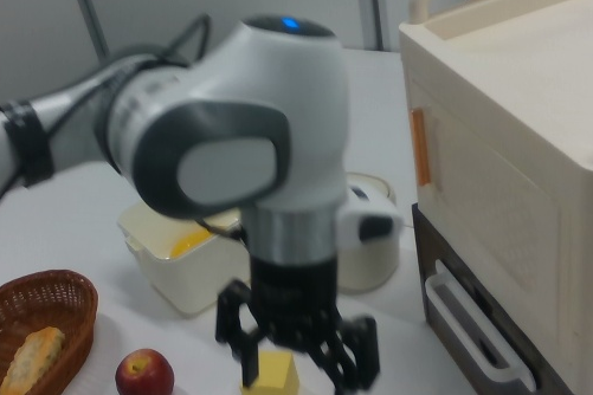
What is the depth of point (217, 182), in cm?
48.1
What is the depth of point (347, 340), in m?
0.60
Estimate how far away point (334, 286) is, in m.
0.59
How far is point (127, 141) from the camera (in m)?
0.49
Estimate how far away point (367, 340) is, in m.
0.59
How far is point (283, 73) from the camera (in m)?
0.49
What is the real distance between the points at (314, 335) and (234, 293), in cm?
8.2
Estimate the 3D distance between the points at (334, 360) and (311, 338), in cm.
2.9
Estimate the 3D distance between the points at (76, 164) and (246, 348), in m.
0.23
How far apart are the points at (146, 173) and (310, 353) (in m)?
0.24
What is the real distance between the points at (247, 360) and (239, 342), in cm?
1.8
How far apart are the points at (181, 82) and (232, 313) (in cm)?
24.7
